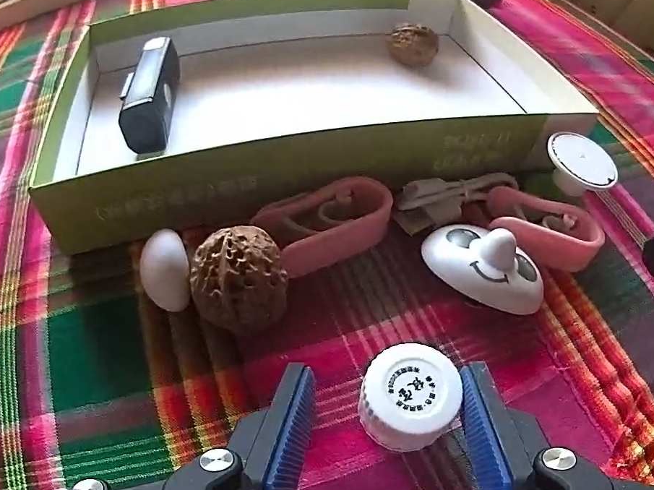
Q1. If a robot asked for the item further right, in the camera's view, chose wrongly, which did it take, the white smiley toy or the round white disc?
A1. The white smiley toy.

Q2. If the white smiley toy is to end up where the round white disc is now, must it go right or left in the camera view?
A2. Right.

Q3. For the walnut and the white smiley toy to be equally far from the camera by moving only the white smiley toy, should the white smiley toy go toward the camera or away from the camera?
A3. Away from the camera.

